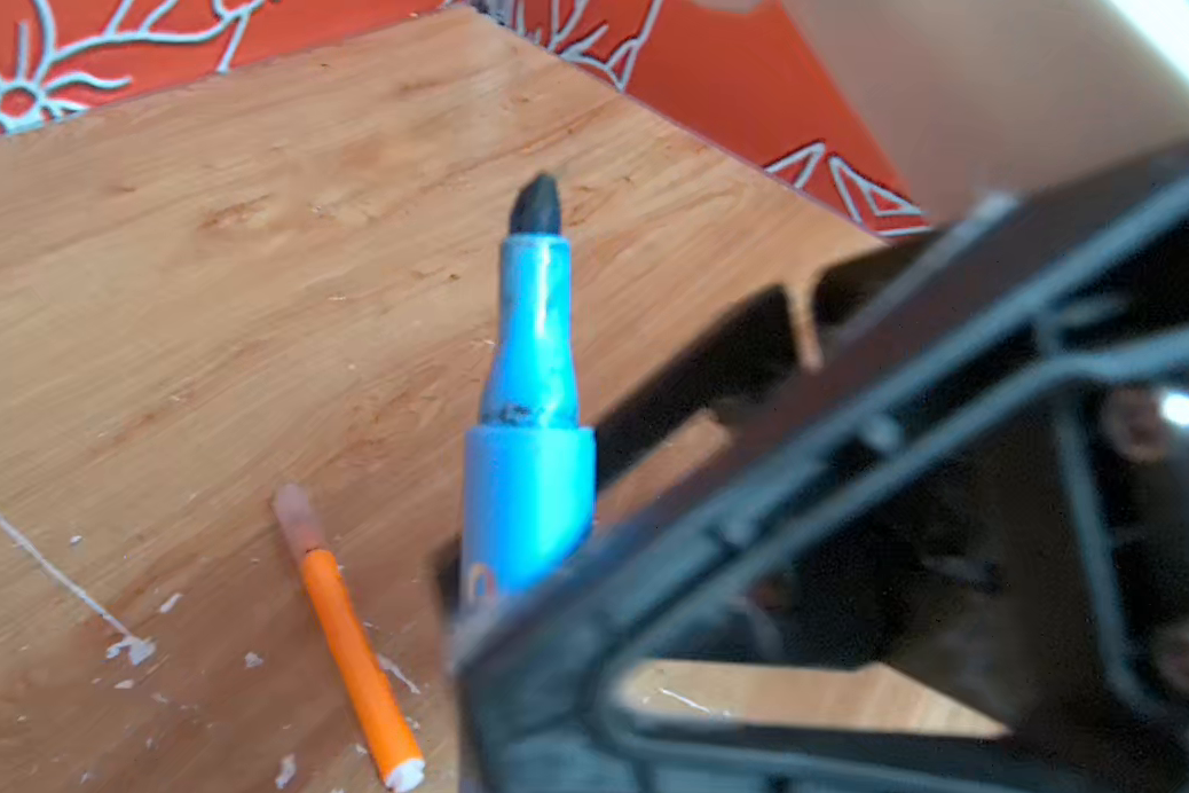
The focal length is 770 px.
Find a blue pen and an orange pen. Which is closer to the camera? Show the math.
Blue pen: pixel (530, 450), depth ≈ 7.9 cm
Orange pen: pixel (393, 746), depth ≈ 28.0 cm
Depths: 7.9 < 28.0
Closer: blue pen
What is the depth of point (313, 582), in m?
0.32
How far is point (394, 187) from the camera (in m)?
0.53
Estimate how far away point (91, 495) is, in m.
0.34
